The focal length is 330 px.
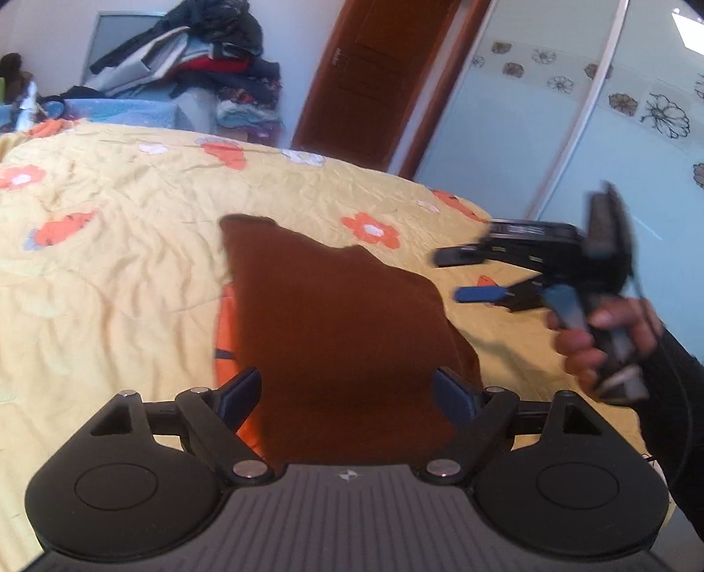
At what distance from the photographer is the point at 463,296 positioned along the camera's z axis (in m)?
0.337

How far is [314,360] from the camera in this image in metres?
0.213

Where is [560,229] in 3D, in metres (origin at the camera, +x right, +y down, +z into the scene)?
(0.163, -0.051, 0.211)

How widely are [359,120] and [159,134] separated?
7.659 ft

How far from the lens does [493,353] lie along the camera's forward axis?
0.364 m

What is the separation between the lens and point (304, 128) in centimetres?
239.3

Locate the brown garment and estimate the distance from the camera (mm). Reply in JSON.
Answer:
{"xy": [339, 326], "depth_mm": 245}

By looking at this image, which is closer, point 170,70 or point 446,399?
point 446,399

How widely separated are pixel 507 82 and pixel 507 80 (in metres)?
0.011

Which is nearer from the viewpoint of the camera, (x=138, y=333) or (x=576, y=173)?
(x=138, y=333)

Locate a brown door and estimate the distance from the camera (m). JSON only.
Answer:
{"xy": [378, 78], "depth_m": 2.324}

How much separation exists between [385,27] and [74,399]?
2.928m

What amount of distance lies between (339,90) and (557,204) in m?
2.045

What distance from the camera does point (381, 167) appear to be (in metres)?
2.837

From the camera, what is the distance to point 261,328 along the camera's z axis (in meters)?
0.230

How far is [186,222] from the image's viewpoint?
1.145ft

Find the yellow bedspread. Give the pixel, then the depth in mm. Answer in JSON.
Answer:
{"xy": [109, 264], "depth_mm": 252}

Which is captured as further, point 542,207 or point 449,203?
point 542,207

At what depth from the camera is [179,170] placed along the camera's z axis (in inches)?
17.50

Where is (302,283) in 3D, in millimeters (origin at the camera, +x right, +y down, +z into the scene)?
(-36, -11, 282)
